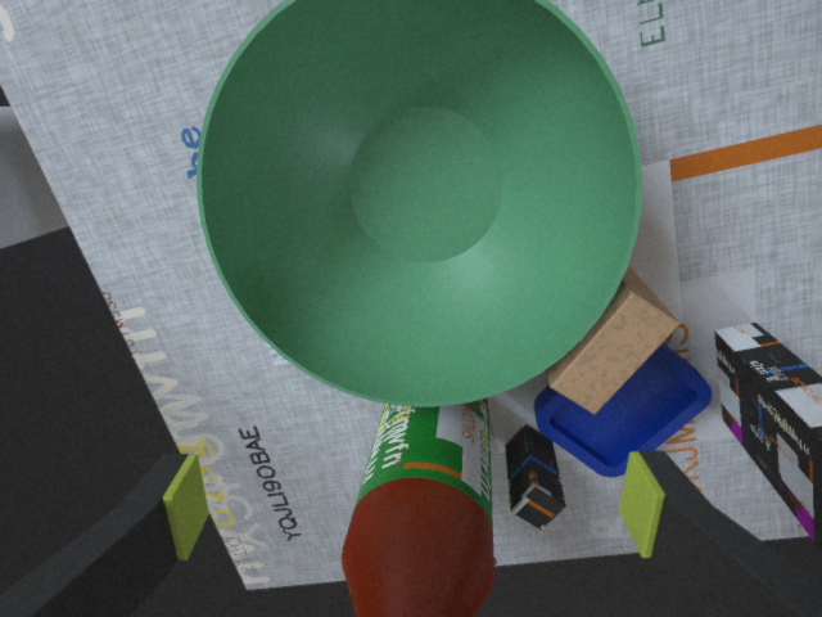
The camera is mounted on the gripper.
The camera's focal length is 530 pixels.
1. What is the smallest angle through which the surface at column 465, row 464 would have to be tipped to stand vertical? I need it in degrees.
0°.
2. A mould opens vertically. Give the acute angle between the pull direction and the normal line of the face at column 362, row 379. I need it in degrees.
80°.
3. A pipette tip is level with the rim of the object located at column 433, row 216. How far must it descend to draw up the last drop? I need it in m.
0.062 m.
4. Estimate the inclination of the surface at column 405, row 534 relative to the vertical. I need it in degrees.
26°.
